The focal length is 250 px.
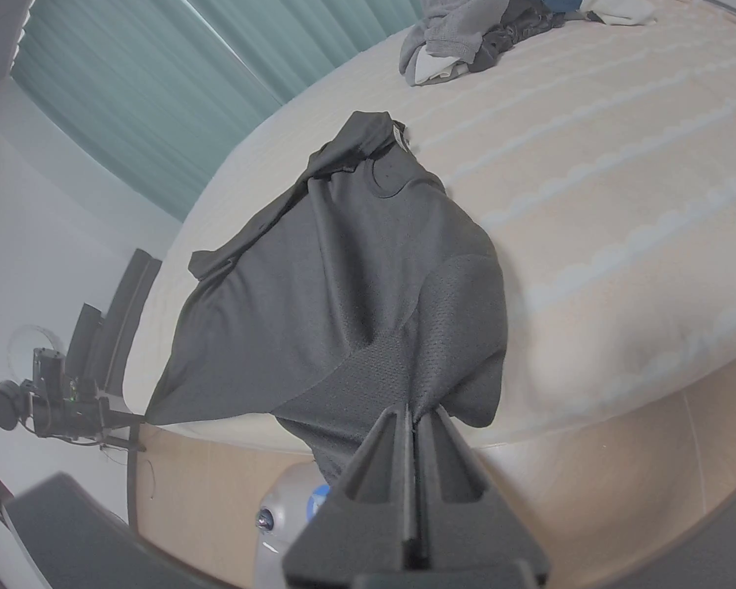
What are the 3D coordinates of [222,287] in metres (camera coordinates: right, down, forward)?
(-0.235, -0.008, 0.388)

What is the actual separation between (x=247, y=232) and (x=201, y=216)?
639mm

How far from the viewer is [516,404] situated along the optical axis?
128 mm

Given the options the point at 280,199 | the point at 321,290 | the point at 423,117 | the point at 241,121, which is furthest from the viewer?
the point at 241,121

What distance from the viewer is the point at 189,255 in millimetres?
683

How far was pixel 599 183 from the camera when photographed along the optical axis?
5.15 inches

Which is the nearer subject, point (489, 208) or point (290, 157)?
point (489, 208)

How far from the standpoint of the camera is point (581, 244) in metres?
0.129

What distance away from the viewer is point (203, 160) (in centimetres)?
168.4

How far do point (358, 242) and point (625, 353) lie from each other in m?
0.223

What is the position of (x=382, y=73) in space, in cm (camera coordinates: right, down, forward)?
(1.7, -54.8, 50.3)

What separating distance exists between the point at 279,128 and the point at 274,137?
9.0 cm

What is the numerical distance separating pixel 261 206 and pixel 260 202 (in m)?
0.026

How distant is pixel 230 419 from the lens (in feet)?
0.888

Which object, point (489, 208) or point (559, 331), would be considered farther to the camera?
point (489, 208)

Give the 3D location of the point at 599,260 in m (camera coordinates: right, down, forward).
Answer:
(0.144, -0.019, 0.119)

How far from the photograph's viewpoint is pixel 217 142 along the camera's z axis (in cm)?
156.4

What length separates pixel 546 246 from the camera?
0.144 m

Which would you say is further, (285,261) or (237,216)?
(237,216)

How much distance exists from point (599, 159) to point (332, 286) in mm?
250

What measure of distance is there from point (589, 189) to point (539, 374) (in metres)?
0.142

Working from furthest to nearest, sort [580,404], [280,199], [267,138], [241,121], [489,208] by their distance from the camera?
[241,121] > [267,138] > [280,199] > [489,208] > [580,404]

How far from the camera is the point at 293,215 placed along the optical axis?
35.7 centimetres
